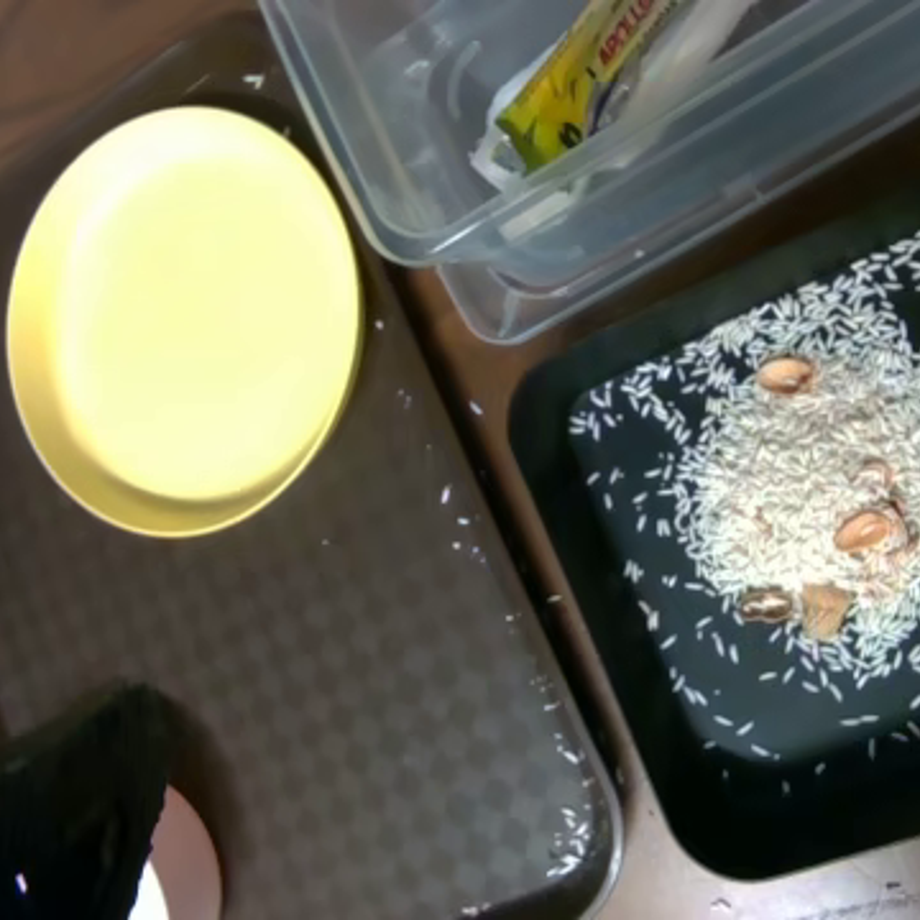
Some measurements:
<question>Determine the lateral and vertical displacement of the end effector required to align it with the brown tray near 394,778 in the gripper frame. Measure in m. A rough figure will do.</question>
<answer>The gripper should go 0.07 m left and 0.19 m down.</answer>
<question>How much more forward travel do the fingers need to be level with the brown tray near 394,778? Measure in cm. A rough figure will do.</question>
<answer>The brown tray near 394,778 is 19 cm ahead.</answer>
